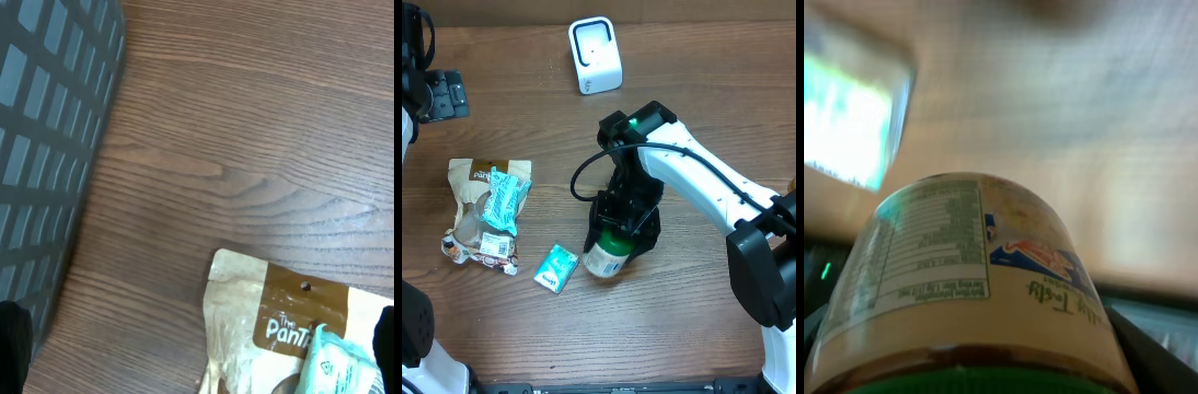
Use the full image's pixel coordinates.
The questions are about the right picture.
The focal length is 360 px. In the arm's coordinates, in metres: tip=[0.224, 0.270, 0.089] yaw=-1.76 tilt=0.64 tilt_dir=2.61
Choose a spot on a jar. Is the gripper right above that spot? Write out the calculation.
Jar: at (964, 274)
Going straight down, the gripper lands at: (1036, 86)
Error right in the image: about -0.003 m
Error up in the image: about 0.033 m, ignoring height (the point only appears below the landing spot because of the viewpoint)
Image right, in the arm's axes = (cos(yaw), sin(yaw)) = (cos(-1.76), sin(-1.76)) = (-0.188, -0.982)
Image up, in the arm's axes = (-sin(yaw), cos(yaw)) = (0.982, -0.188)
Move = error right * image right + error up * image up = -0.003 * (-0.188, -0.982) + 0.033 * (0.982, -0.188) = (0.033, -0.003) m
Target = tip + move = (0.224, 0.270) + (0.033, -0.003) = (0.257, 0.267) m
Distance to move = sqrt(0.033^2 + (-0.003)^2) = 0.033 m
Lined up (within 0.02 m)? 0.033 >= 0.02, so no
